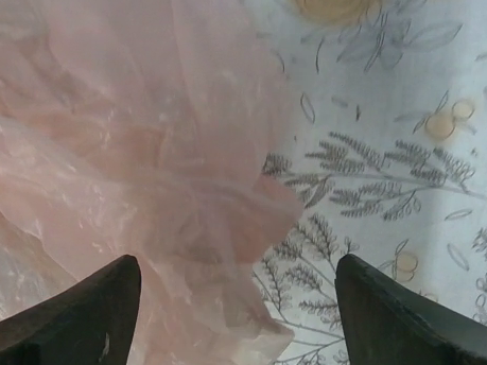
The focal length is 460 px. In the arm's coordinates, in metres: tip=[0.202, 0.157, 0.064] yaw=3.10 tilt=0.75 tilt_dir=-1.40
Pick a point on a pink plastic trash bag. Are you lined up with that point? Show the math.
Pink plastic trash bag: at (37, 97)
Spot straight below the gripper: (261, 234)
Offset right in the image ≈ -0.097 m
Offset up in the image ≈ 0.059 m
Image right, in the arm's axes = (cos(yaw), sin(yaw)) = (cos(3.10), sin(3.10)) = (-0.999, 0.042)
Image up, in the arm's axes = (-sin(yaw), cos(yaw)) = (-0.042, -0.999)
Move = offset right × image right + offset up × image up = -0.097 × (-0.999, 0.042) + 0.059 × (-0.042, -0.999) = (0.094, -0.063) m
Goal = tip + move = (0.202, 0.157) + (0.094, -0.063) = (0.296, 0.094) m
Length of the move = √(0.094² + (-0.063)²) = 0.113 m
Lined up (within 0.02 m)? 0.113 ≥ 0.02, so no
